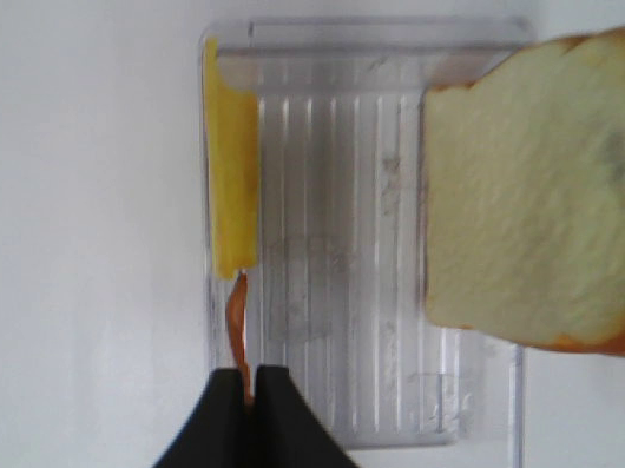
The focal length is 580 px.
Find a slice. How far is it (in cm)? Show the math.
Position in the image: (526, 140)
Edges: (524, 50), (524, 343)
Size in the image = 343 − 50 = 293 px
Actual size ≈ 10.2 cm
Distance from the camera = focal length × actual size / size in the image = 580 × 10.2 / 293 = 20.2 cm
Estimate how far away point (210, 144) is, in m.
0.21
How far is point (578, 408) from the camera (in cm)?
29.8
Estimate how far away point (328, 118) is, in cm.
28.0
